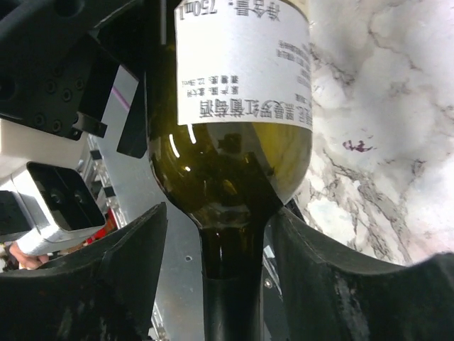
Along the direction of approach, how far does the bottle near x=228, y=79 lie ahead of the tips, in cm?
around 0.8 cm
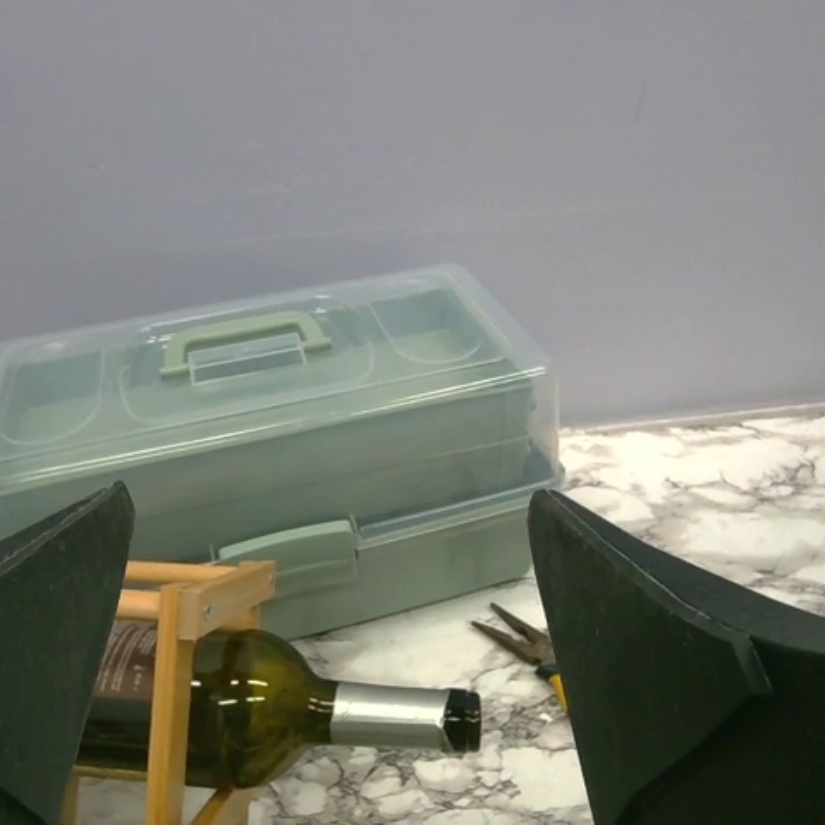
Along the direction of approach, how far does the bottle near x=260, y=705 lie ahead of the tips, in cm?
around 1.7 cm
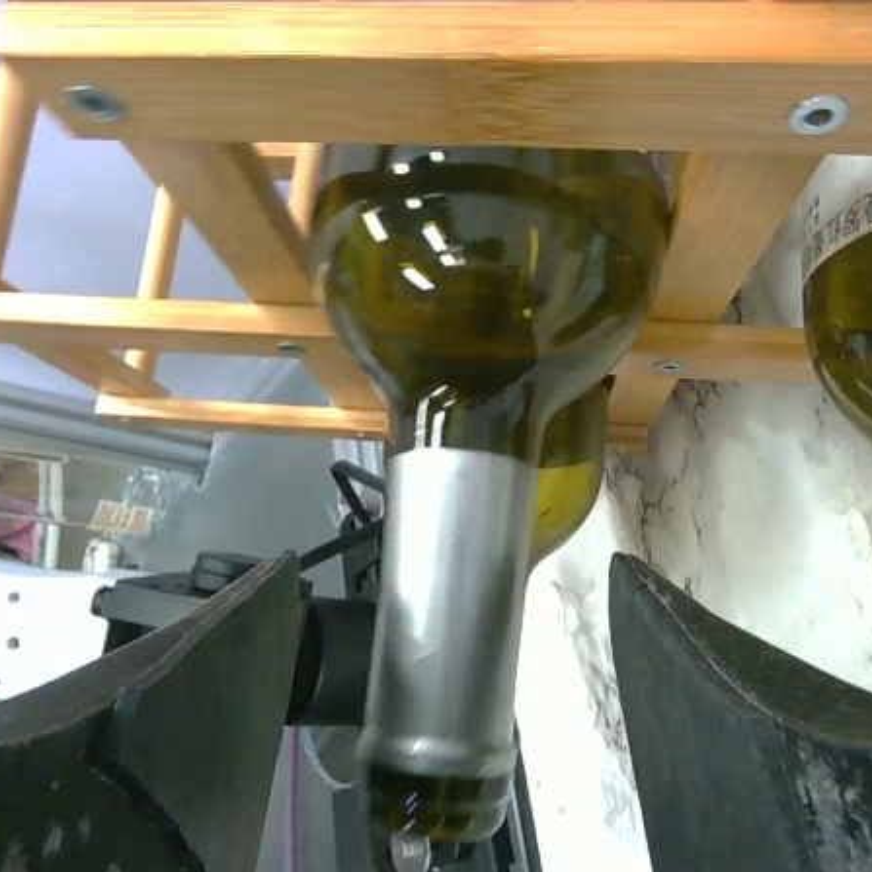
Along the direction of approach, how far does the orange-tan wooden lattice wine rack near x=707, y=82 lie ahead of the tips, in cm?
around 2.0 cm
